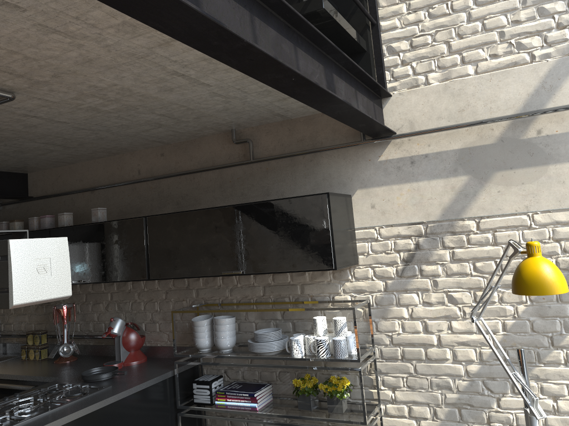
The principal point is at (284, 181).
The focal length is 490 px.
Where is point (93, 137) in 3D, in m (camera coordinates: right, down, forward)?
(-1.27, -0.29, 3.26)

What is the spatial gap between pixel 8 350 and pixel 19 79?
125 inches

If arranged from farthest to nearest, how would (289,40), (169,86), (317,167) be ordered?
(317,167)
(169,86)
(289,40)

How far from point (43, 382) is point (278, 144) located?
2256mm

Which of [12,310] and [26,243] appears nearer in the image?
[26,243]

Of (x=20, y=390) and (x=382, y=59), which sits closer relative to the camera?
(x=382, y=59)

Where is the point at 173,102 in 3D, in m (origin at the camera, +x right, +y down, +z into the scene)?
(-0.60, -0.42, 2.63)

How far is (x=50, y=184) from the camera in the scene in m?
4.22

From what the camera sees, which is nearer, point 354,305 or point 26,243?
point 26,243

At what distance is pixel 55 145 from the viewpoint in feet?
11.1

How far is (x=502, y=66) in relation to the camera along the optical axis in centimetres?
268

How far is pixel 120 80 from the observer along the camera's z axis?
7.31 ft

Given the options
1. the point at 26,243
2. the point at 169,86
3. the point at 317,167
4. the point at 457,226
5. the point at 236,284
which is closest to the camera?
the point at 26,243

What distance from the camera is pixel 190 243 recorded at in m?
3.05

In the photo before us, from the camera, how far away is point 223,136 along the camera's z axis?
346 cm

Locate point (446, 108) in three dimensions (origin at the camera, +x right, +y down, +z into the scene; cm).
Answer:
(92, -41, 279)

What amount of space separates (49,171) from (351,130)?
8.93 feet

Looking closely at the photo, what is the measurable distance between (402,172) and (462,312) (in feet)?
2.77

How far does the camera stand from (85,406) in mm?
2559

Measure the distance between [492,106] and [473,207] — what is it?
564 mm

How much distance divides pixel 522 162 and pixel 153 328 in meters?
2.72

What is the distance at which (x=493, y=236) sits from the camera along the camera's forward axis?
265 centimetres

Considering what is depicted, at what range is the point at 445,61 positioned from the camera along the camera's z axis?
9.21ft
